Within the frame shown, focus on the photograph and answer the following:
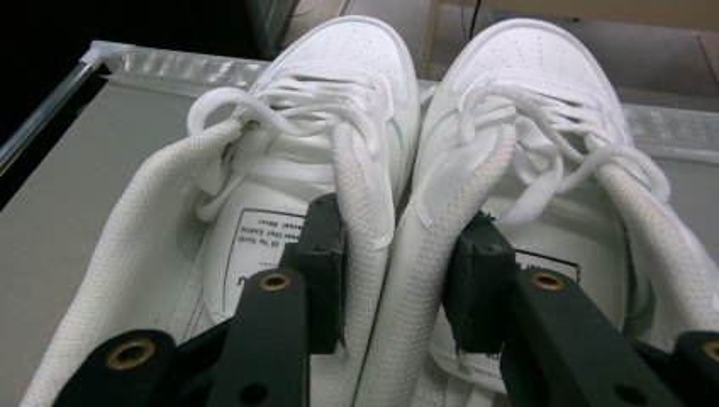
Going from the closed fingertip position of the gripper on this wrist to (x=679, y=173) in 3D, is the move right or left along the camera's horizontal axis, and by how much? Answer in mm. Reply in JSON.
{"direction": "right", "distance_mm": 192}

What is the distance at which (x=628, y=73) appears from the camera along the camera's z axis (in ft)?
4.59

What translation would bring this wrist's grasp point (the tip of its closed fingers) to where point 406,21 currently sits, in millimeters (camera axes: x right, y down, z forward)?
(196, -791, 1470)

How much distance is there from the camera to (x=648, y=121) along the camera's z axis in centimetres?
24.7

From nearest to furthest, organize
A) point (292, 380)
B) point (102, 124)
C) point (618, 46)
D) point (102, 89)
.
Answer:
point (292, 380)
point (102, 124)
point (102, 89)
point (618, 46)

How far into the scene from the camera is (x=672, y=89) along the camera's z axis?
1.35 m

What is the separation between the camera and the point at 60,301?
0.20 m

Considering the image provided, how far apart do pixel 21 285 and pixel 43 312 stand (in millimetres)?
24

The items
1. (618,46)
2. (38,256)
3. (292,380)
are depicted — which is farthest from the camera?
(618,46)

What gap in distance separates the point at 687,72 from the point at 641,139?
1.64 metres

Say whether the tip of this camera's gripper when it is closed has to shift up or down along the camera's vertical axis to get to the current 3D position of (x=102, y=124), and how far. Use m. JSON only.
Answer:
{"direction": "up", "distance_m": 0.064}

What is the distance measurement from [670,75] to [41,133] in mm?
1855

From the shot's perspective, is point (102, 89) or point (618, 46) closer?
point (102, 89)

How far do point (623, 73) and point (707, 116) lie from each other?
1459mm

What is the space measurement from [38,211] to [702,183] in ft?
1.35

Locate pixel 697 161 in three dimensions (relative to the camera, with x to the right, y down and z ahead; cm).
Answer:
(21.6, -2.6, 23.3)

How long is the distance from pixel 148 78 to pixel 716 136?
0.41 m

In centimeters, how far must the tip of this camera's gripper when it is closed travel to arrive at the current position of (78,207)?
21.7

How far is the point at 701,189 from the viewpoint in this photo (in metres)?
0.22

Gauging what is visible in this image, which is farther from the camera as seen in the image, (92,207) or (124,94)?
(124,94)

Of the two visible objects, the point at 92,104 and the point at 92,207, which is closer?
the point at 92,207

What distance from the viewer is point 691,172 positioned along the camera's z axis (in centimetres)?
23.0

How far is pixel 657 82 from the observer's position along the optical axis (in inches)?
53.96

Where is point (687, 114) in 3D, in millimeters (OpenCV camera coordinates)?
(223, -60, 248)

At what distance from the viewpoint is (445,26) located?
158.4 centimetres

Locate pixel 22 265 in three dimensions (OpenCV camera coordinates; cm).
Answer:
(-19.0, 3.5, 20.7)

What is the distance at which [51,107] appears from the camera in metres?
0.27
